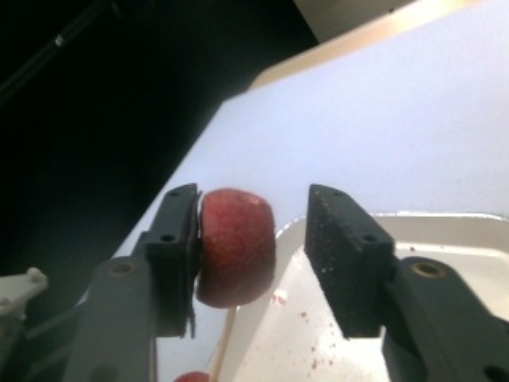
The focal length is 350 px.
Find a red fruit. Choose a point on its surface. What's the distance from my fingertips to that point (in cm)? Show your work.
Where the fingertips would meet: pixel (249, 210), depth: about 11.2 cm
Red fruit: pixel (237, 220), depth: about 9.2 cm
Forward = object depth - fingertip depth = 9.2 - 11.2 = -2.0 cm
Right of the fingertips: about -0.5 cm
Down from the fingertips: about 0.1 cm
Total distance = sqrt(forward^2 + right^2 + down^2) = sqrt((-2.0)^2 + (-0.5)^2 + 0.1^2) = 2.1 cm
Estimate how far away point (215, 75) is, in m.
1.28
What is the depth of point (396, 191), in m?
0.22
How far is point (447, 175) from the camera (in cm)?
20.1
